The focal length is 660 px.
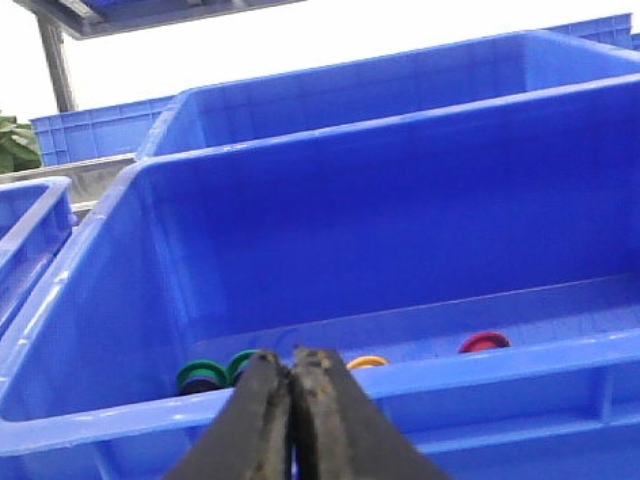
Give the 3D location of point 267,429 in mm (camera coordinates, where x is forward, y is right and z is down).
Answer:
(90, -7, 26)

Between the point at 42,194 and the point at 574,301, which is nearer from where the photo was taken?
the point at 42,194

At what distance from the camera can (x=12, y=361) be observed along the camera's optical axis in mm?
253

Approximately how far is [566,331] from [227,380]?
9.76 inches

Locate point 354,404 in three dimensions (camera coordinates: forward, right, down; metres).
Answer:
(0.096, 0.005, 0.024)

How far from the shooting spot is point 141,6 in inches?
77.79

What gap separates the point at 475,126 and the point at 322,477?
1.456ft

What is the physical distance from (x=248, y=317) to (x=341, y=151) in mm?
158

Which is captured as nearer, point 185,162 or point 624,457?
point 624,457

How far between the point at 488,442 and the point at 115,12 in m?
2.015

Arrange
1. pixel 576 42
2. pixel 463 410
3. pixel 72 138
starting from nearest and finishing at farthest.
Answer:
pixel 463 410 → pixel 576 42 → pixel 72 138

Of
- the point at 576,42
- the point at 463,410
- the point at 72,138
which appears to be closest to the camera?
the point at 463,410

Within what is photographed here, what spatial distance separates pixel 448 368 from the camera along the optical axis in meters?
0.211

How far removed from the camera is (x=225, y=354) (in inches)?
20.68

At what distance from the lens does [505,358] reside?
212 mm

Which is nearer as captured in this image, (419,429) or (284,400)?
(284,400)

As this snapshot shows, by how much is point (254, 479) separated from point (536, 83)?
0.773 meters

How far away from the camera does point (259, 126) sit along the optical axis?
0.810 m

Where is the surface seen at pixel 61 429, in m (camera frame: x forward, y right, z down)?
(0.210, -0.082, 0.060)

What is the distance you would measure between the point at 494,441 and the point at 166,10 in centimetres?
199.6

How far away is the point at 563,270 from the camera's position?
548 mm

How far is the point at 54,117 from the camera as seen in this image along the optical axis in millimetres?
1470

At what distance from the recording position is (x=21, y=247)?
0.380m
